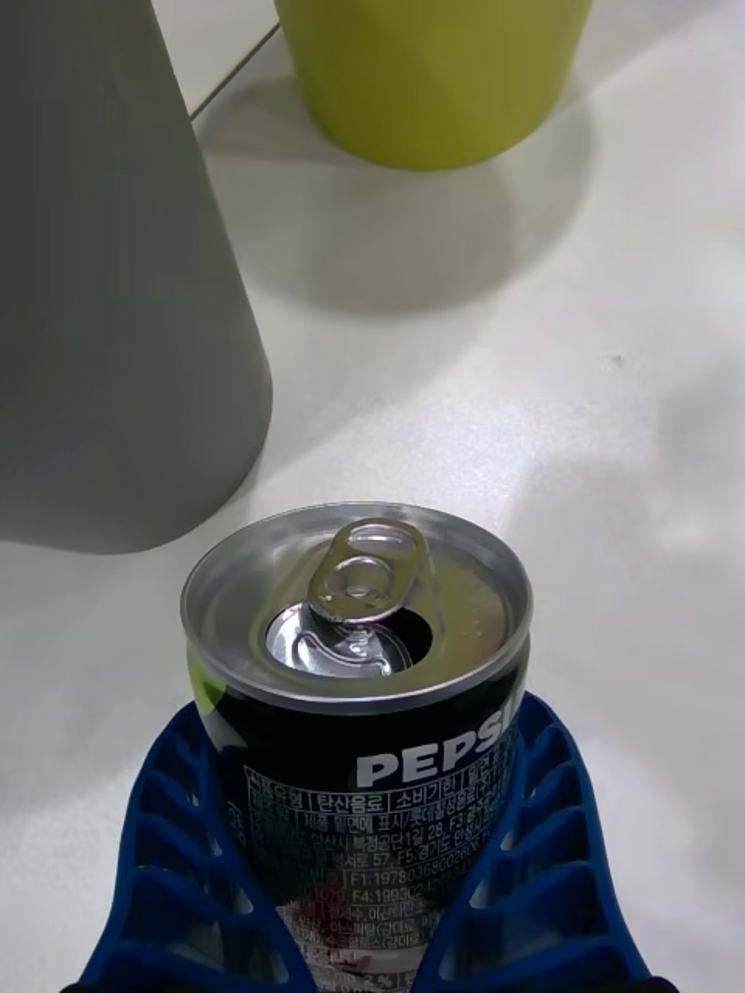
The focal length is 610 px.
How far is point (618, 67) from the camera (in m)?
0.342
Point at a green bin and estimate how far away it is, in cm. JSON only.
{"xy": [429, 70], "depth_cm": 27.6}
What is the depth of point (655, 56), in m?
0.342
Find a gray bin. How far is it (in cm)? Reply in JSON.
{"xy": [107, 297], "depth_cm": 15.3}
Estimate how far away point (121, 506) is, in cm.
23.3
